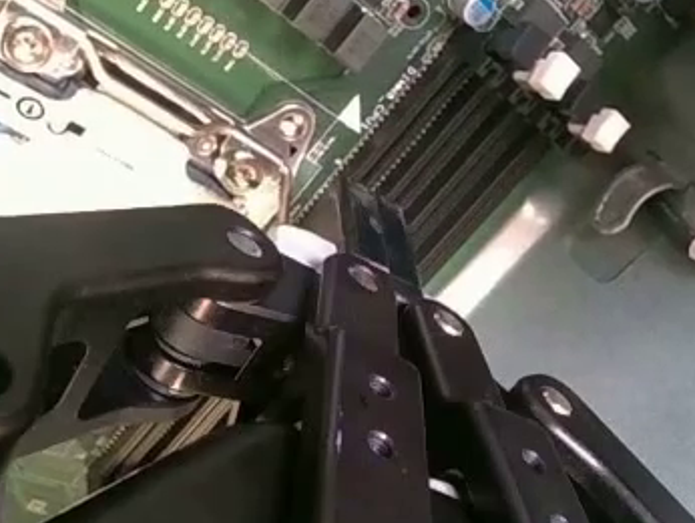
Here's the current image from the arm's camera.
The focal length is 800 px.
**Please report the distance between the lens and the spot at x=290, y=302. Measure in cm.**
around 11.2 centimetres

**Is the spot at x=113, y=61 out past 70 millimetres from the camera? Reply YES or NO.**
YES

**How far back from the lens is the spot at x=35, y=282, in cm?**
around 8.1 centimetres

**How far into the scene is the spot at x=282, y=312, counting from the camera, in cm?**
around 10.9 centimetres

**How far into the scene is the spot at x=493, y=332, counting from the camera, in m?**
around 0.192 metres

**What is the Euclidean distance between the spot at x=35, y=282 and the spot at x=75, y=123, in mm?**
around 64 millimetres

